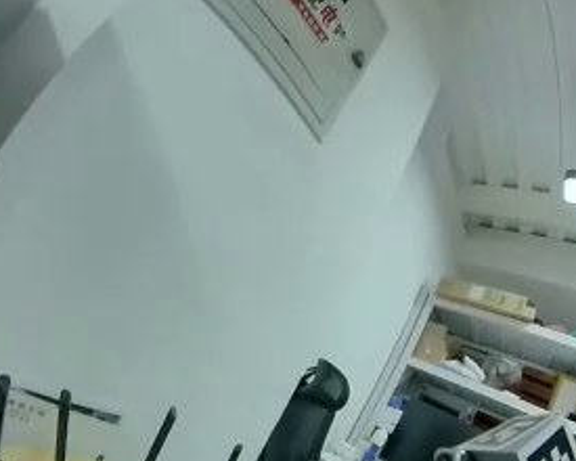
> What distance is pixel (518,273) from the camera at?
~2416 mm.
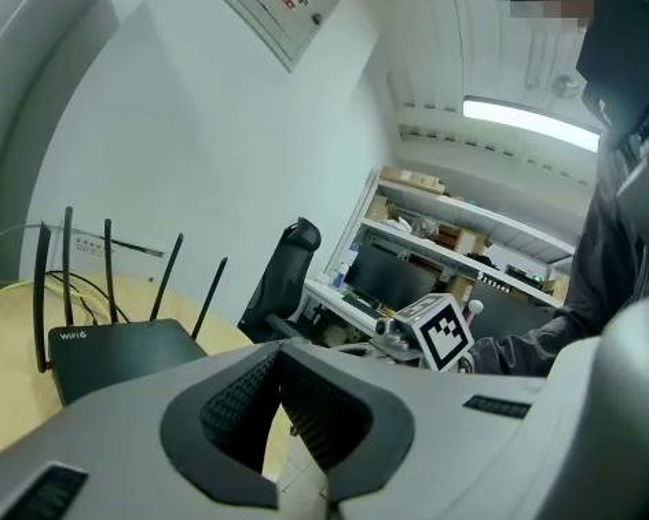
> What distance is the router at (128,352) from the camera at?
~221 mm.
